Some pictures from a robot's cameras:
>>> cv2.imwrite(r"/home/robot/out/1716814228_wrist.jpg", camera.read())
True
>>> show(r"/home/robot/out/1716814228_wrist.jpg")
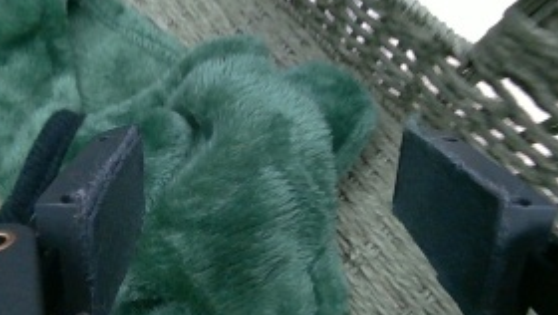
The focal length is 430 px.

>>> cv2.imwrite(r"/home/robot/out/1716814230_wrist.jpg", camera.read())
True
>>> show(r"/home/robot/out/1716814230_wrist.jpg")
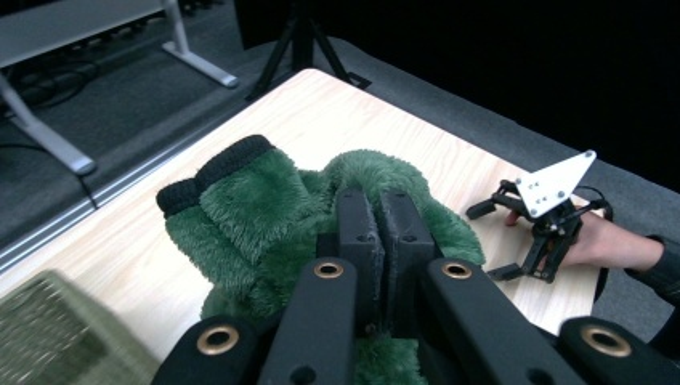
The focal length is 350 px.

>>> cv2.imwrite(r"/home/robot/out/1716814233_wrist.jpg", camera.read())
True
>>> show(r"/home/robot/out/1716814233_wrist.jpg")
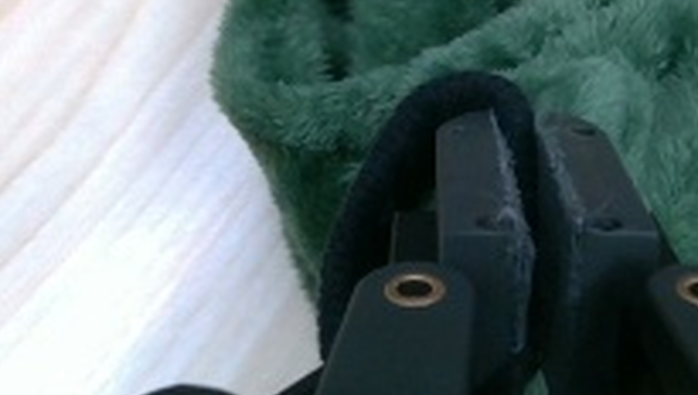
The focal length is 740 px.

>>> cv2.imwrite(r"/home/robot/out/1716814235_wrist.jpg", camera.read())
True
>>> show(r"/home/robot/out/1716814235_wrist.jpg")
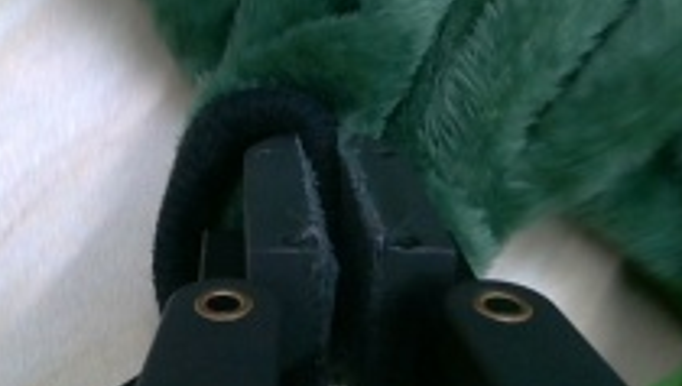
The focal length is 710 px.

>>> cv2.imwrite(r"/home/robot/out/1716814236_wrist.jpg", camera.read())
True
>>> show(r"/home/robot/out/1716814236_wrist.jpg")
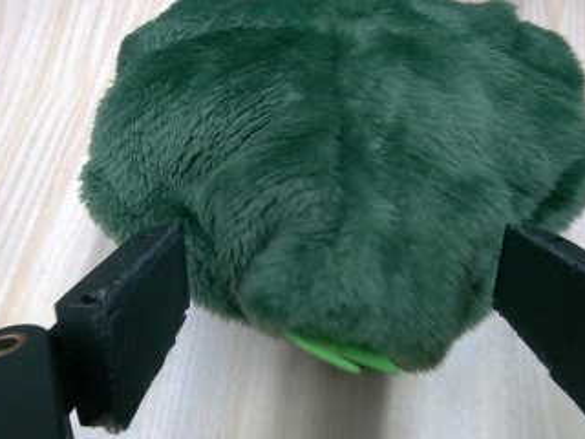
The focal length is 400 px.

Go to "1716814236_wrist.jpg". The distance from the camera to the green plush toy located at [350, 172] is 4 inches.
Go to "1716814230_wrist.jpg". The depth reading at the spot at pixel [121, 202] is 19 inches.
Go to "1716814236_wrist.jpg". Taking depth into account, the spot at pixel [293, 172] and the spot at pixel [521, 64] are 3 inches apart.
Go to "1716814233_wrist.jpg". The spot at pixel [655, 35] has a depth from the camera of 5 inches.
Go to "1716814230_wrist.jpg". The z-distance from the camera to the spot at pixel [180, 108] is 61 inches.
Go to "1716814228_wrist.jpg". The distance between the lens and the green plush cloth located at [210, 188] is 6 inches.
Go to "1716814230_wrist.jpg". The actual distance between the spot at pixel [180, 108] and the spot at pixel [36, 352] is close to 56 inches.
